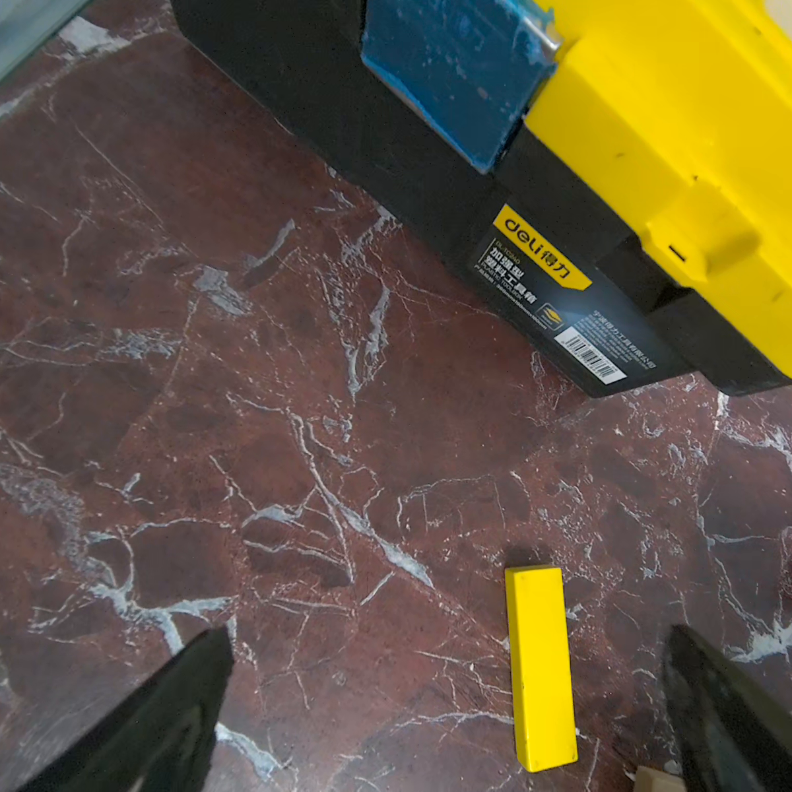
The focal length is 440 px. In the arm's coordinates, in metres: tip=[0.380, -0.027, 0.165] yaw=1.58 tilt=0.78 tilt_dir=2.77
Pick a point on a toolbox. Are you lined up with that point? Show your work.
Toolbox: pixel (693, 179)
Going straight down, the gripper lands at: (344, 569)
Gap right in the picture ≈ 0.077 m
Gap up in the picture ≈ 0.120 m
Picture right, in the arm's axes = (cos(yaw), sin(yaw)) = (cos(1.58), sin(1.58)) = (-0.009, 1.000)
Picture up, in the arm's axes = (-sin(yaw), cos(yaw)) = (-1.000, -0.009)
Move = gap right × picture right + gap up × picture up = 0.077 × (-0.009, 1.000) + 0.120 × (-1.000, -0.009) = (-0.121, 0.076) m
New position = tip + move = (0.380, -0.027) + (-0.121, 0.076) = (0.259, 0.049) m
Length of the move = √((-0.121)² + 0.076²) = 0.143 m
Lined up (within 0.02 m)? 0.143 ≥ 0.02, so no
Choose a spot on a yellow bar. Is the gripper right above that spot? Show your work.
Yellow bar: pixel (535, 584)
Going straight down, the gripper lands at: (344, 569)
Gap right in the picture ≈ 0.101 m
Gap up in the picture ≈ -0.009 m
Picture right, in the arm's axes = (cos(yaw), sin(yaw)) = (cos(1.58), sin(1.58)) = (-0.009, 1.000)
Picture up, in the arm's axes = (-sin(yaw), cos(yaw)) = (-1.000, -0.009)
Move = gap right × picture right + gap up × picture up = 0.101 × (-0.009, 1.000) + (-0.009) × (-1.000, -0.009) = (0.008, 0.101) m
New position = tip + move = (0.380, -0.027) + (0.008, 0.101) = (0.388, 0.074) m
Length of the move = √(0.008² + 0.101²) = 0.101 m
Lined up (within 0.02 m)? 0.101 ≥ 0.02, so no
